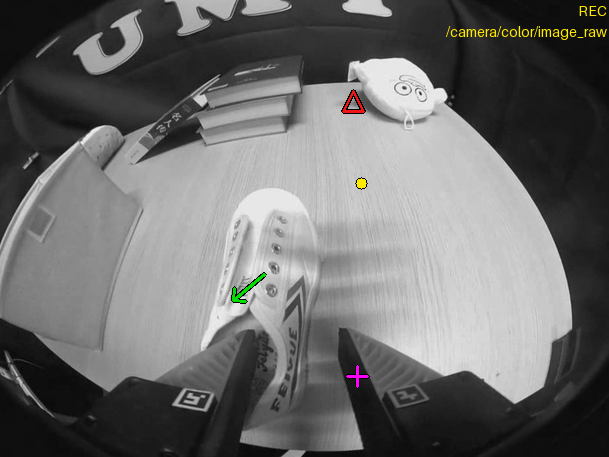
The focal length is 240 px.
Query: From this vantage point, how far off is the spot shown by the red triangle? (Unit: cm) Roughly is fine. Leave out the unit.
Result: 45
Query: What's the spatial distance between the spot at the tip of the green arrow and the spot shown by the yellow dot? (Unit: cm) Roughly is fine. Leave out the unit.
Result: 22
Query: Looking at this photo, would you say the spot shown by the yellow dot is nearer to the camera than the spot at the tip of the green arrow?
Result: nope
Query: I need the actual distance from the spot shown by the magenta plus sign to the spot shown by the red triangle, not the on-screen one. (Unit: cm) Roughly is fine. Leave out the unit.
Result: 54
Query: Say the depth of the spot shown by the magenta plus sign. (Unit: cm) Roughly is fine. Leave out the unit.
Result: 9
